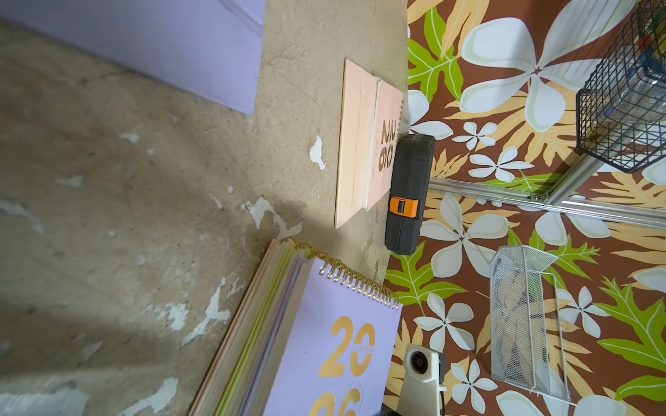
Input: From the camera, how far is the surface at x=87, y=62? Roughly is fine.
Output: 7 cm.
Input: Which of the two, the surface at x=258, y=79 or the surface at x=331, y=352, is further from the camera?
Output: The surface at x=331, y=352.
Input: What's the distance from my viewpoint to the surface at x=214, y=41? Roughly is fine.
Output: 9 cm.
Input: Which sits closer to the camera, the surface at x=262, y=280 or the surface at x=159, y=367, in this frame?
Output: The surface at x=159, y=367.
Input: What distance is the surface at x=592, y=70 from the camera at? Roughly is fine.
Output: 38 cm.
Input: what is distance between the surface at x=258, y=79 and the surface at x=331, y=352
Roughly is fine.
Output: 16 cm.
